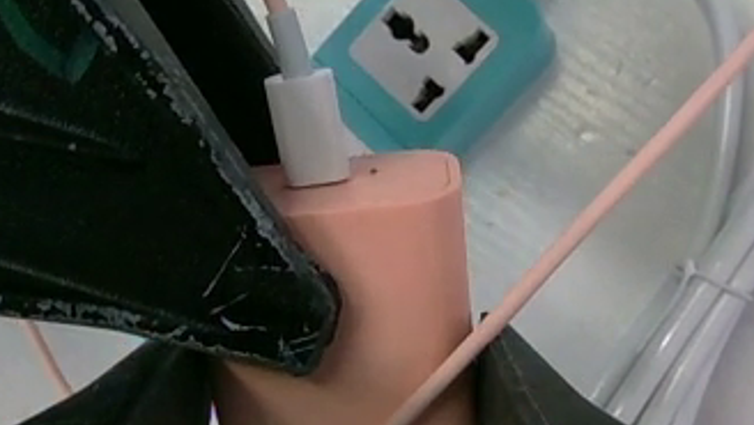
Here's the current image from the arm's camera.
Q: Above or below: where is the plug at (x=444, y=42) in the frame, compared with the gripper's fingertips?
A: Above.
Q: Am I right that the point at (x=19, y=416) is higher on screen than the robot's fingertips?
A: No.
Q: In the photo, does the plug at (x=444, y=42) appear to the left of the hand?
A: No.
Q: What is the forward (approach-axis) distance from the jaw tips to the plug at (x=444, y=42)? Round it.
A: ~13 cm.
